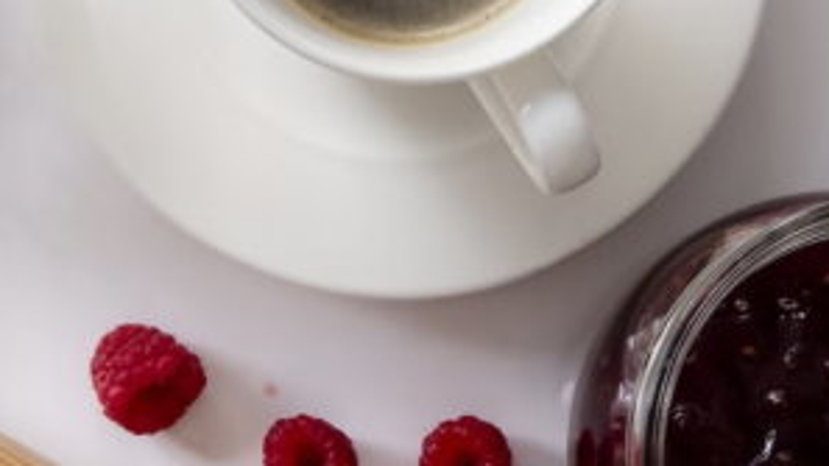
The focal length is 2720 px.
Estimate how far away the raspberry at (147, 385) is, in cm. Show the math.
Edges: (91, 378), (206, 378)
Physical size ≈ 2.3 cm
Size in the image = 206 − 91 = 115 px
Depth = focal length × physical size / size in the image = 2720 × 2.3 / 115 = 54.4 cm
